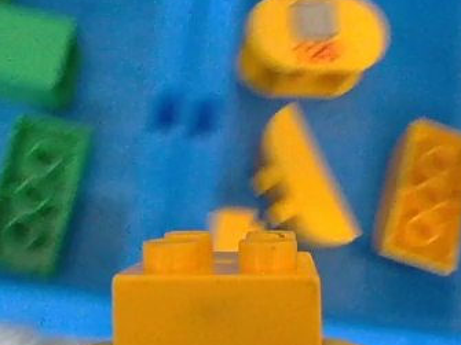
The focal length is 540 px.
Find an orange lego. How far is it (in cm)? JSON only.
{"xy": [434, 164], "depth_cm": 24.5}
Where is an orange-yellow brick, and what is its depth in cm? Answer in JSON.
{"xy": [216, 331], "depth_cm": 7.7}
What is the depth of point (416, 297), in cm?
24.9
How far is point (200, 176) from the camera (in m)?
0.141
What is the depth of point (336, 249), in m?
0.252
